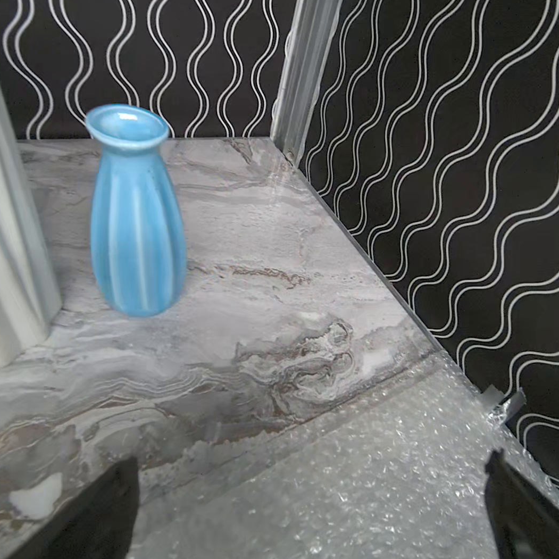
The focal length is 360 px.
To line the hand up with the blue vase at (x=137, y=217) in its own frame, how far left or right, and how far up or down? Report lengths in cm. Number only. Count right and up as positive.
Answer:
(-10, 3)
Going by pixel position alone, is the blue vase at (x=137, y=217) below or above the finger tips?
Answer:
above
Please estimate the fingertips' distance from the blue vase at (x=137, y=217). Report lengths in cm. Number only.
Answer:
17
